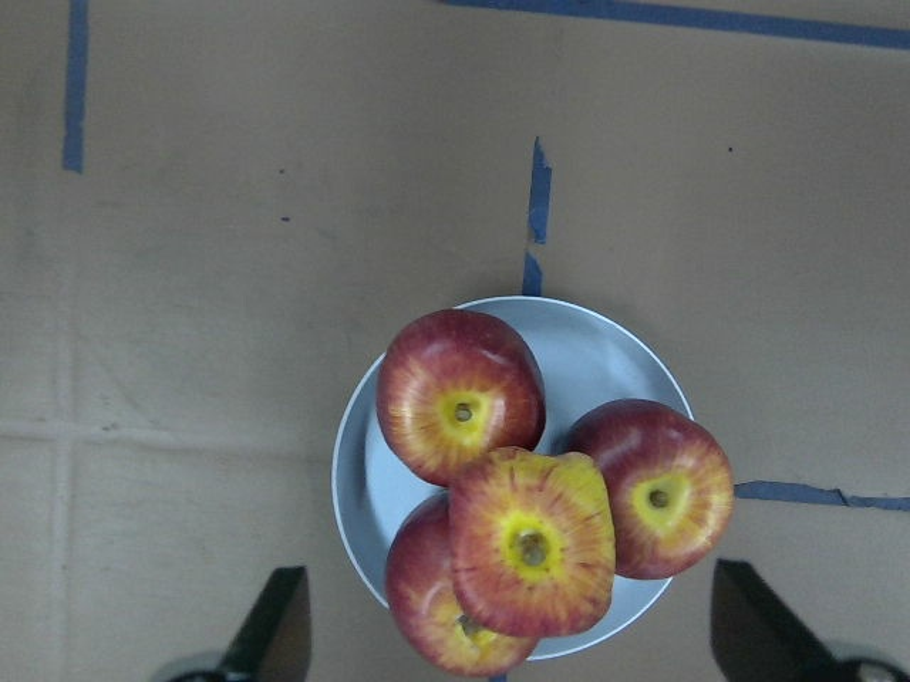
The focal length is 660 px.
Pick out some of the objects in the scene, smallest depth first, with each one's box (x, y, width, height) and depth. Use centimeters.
red apple: [449, 448, 165, 189], 22.2 cm
red apple: [377, 308, 168, 178], 27.1 cm
red apple: [564, 398, 170, 182], 27.9 cm
red apple: [385, 494, 152, 182], 28.2 cm
light blue bowl: [331, 296, 361, 365], 33.8 cm

